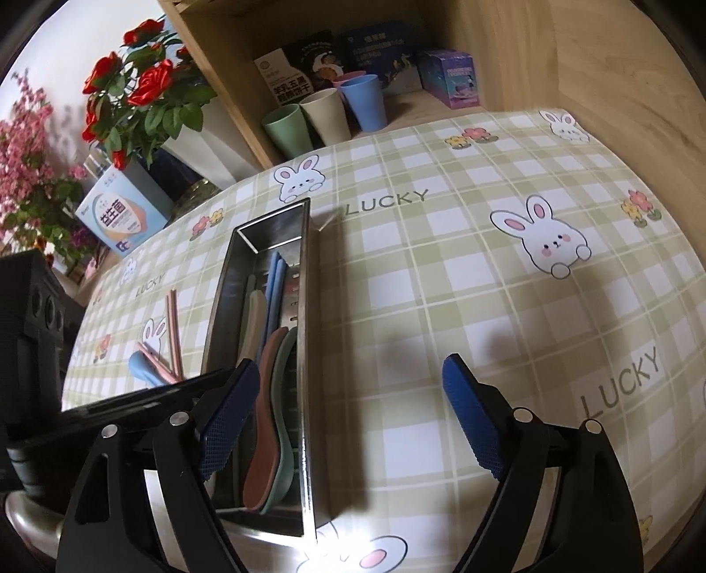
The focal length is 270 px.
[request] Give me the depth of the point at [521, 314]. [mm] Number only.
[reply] 168
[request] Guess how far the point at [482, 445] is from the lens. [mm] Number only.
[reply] 71
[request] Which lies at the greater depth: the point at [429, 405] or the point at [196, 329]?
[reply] point at [196, 329]
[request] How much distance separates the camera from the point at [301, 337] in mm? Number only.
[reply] 173
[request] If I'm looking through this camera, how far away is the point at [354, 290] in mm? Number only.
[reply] 229
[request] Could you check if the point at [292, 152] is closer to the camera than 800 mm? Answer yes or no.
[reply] yes
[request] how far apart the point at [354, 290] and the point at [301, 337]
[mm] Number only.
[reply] 73
